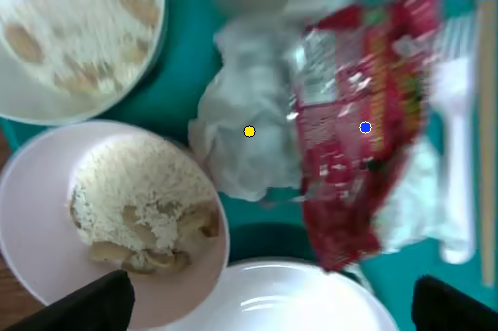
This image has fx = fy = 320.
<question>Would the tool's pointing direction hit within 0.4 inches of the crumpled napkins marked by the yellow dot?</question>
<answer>no</answer>
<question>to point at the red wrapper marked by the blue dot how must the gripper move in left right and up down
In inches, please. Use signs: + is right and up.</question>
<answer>1.9, 0.9</answer>
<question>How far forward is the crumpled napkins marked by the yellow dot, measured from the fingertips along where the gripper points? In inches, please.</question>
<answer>4.1</answer>
